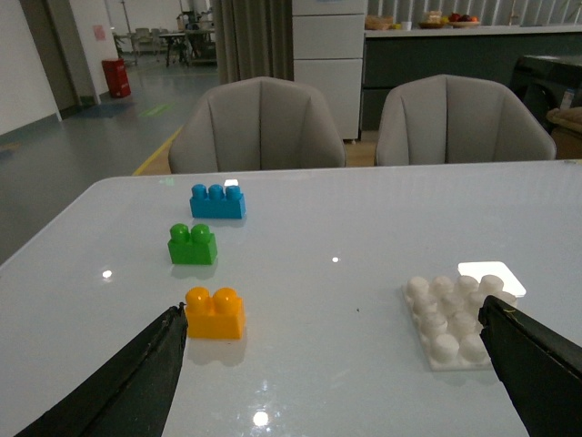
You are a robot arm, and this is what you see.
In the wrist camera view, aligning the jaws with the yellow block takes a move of 94mm to the left and 221mm down.
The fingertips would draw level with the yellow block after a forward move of 227mm.
